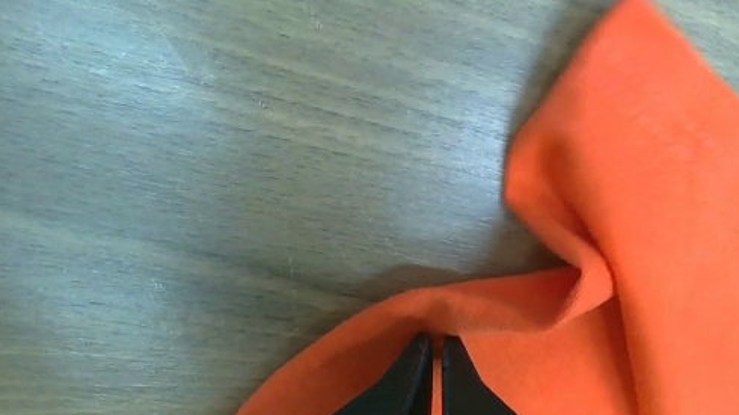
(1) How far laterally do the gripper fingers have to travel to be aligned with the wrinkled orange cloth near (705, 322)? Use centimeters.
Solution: 7 centimeters right.
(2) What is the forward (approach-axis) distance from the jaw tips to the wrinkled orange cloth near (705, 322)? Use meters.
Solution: 0.01 meters.
